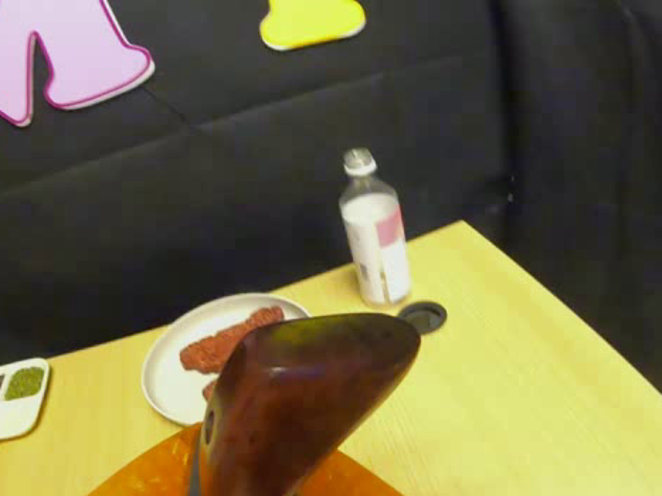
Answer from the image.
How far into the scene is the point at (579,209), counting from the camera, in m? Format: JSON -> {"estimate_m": 0.694}
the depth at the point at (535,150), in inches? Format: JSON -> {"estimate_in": 28.5}
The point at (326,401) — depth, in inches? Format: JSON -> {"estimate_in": 2.5}
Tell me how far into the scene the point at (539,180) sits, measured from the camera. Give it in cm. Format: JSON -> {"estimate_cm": 74.4}
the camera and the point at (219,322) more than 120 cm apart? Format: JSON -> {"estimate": false}
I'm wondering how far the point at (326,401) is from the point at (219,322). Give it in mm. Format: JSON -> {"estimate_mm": 480}
